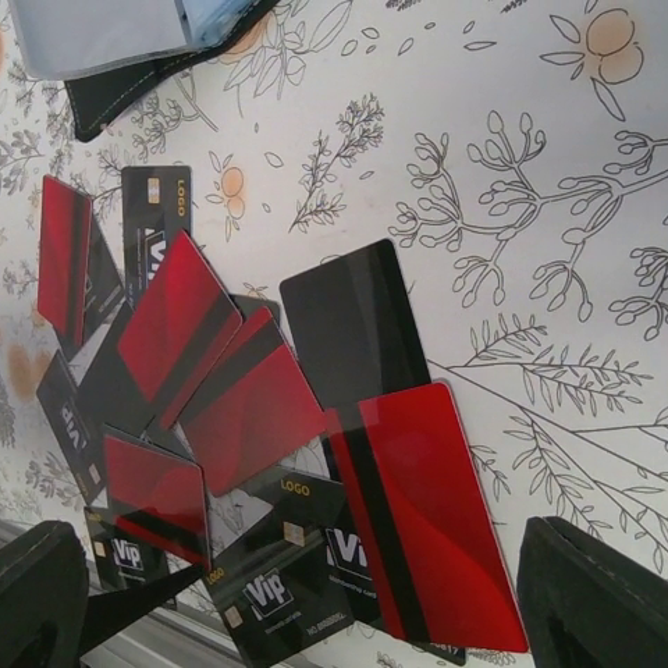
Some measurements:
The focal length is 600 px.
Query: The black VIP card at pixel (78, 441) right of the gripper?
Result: no
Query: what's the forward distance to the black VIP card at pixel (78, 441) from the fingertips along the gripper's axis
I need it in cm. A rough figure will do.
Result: roughly 23 centimetres
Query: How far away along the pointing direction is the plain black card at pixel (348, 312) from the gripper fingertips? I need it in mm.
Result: roughly 119 millimetres
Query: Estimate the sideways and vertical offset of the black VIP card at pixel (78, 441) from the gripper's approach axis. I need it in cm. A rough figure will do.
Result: left by 14 centimetres, down by 14 centimetres
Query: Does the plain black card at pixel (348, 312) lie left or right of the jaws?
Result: right
